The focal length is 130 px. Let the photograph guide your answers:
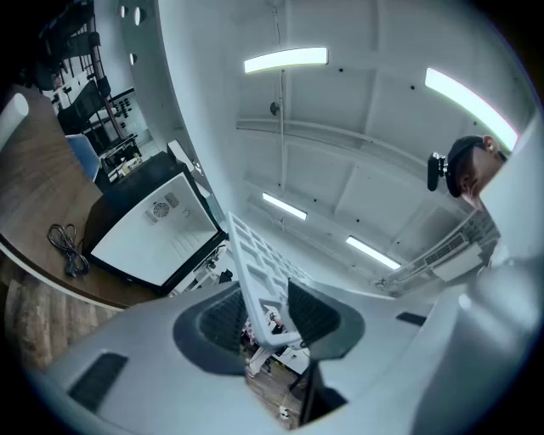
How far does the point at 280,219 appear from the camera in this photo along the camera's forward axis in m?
3.71

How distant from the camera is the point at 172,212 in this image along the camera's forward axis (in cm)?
58.3

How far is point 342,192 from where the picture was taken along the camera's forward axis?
7.758 feet

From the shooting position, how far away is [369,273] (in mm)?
2621

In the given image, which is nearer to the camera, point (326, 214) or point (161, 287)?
point (161, 287)

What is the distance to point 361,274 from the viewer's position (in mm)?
2813

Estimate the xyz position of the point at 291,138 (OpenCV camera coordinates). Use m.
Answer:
(0.357, -1.454, 2.197)

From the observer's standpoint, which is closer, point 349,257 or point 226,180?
point 349,257

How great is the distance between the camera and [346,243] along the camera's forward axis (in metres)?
2.84

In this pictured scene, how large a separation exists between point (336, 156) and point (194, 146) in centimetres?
282.0

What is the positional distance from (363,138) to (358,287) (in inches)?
131.48

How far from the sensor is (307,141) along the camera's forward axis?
6.696 feet

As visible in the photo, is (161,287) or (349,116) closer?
(161,287)

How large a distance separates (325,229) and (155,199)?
10.437 feet

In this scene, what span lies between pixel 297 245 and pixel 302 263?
0.56m

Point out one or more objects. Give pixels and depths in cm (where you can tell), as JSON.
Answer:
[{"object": "fridge", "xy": [152, 228], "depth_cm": 51.8}, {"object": "shelf", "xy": [254, 263]}]

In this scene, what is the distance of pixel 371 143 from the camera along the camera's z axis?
147.1 cm

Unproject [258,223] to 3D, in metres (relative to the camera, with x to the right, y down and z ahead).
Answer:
(-0.438, 0.269, 4.164)
